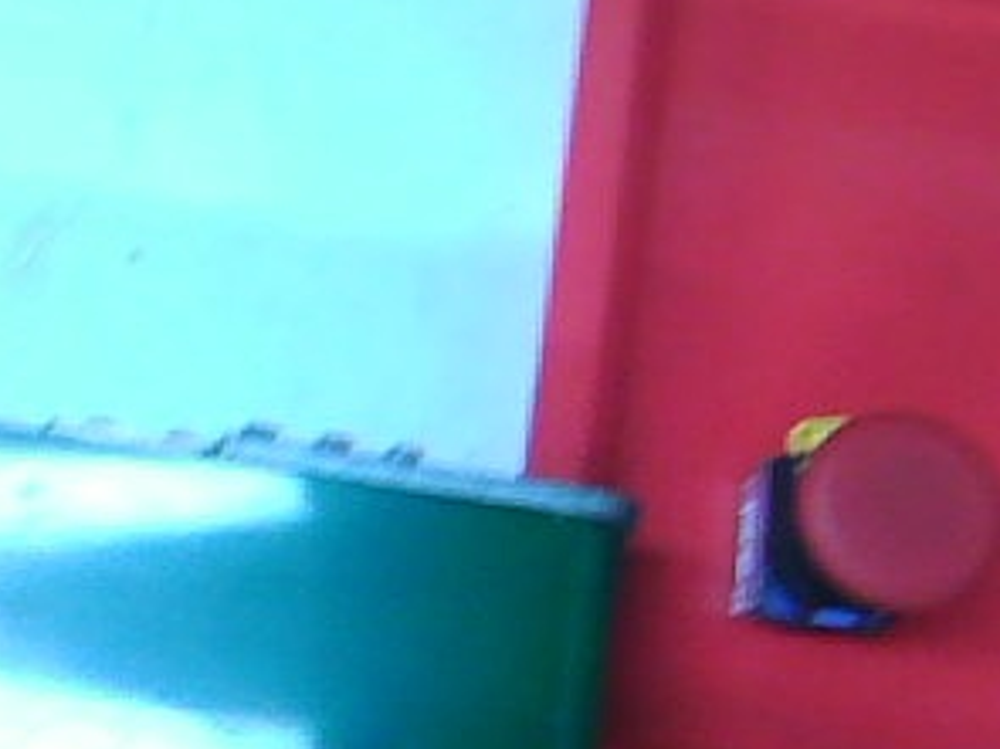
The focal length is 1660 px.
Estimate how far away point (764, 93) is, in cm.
40.5
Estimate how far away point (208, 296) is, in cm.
39.4
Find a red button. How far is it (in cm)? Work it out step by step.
Pixel: (900, 496)
Endpoints: (901, 418), (901, 611)
Apparent span = 611 - 418 = 193 px
True span: about 3.6 cm
Depth = focal length * true span / apparent span = 1660 * 3.6 / 193 = 31.0 cm
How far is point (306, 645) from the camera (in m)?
0.307
